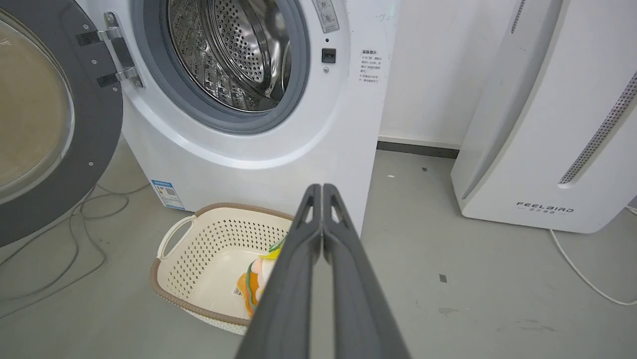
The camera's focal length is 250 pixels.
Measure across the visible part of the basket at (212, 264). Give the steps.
Physical size: about 25.0 cm
Edge pixels: (191, 314), (238, 204)
Size in the image = sqrt((238 - 191)^2 + (314 - 204)^2) = 120 px
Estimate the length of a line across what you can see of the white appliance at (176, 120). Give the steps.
Physical size: about 54.8 cm
Edge pixels: (57, 120), (380, 120)
Size in the image = 380 - 57 = 323 px
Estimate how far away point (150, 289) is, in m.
0.587
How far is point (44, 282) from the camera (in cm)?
59.5
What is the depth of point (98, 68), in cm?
43.0
